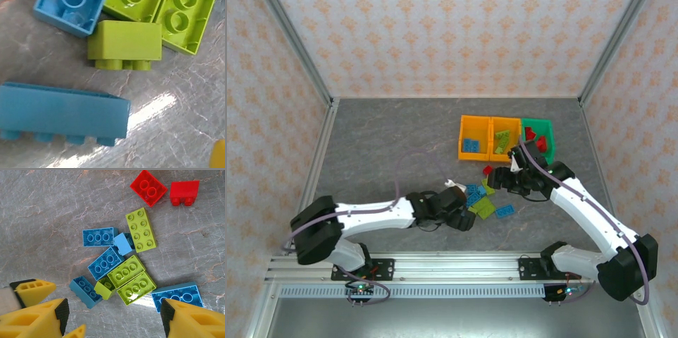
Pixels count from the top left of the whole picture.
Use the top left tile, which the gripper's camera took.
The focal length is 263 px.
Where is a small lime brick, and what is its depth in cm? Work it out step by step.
Location: (124, 45)
Endpoints: (87, 44), (161, 46)
Size in the image = √((161 - 87)² + (46 - 44)²) = 74 px
Physical size ≈ 4.0 cm
Depth = focal length · physical size / size in the image = 263 · 4.0 / 74 = 14.2 cm
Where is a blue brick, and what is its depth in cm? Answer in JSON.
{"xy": [61, 111], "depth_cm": 12.2}
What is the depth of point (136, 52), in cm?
13.1
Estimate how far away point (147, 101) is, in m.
0.164
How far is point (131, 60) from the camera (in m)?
0.141
